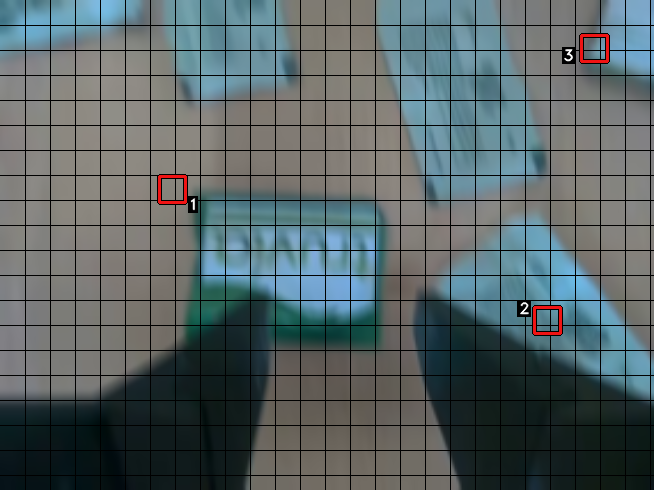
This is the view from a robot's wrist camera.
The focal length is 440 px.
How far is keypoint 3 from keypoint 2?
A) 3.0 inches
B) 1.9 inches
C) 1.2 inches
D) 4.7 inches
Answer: A
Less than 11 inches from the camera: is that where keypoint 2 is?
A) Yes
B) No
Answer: A
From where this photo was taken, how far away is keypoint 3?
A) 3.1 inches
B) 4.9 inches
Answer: B
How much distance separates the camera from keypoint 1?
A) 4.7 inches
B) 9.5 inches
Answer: A
